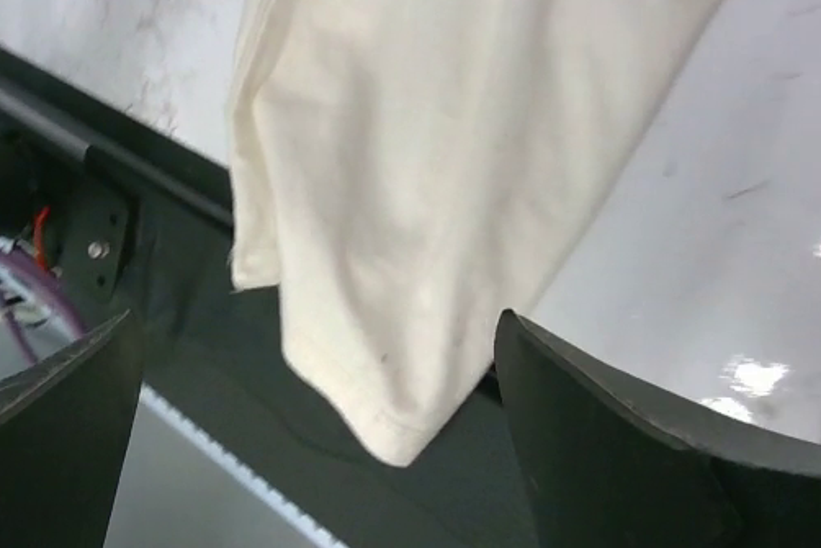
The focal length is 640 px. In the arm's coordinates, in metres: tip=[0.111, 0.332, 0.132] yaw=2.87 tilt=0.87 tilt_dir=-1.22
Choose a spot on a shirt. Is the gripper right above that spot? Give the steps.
Shirt: pixel (460, 143)
Where the gripper would land: (493, 245)
Error right in the picture ~ -0.018 m
Error up in the picture ~ 0.038 m
Picture right, in the arm's axes = (cos(yaw), sin(yaw)) = (cos(2.87), sin(2.87)) = (-0.963, 0.268)
Picture up, in the arm's axes = (-sin(yaw), cos(yaw)) = (-0.268, -0.963)
Move = error right * picture right + error up * picture up = -0.018 * (-0.963, 0.268) + 0.038 * (-0.268, -0.963) = (0.007, -0.041) m
Goal = tip + move = (0.111, 0.332) + (0.007, -0.041) = (0.118, 0.291) m
Distance to move = sqrt(0.007**2 + (-0.041)**2) = 0.042 m
Lined up (within 0.02 m)? 0.042 >= 0.02, so no
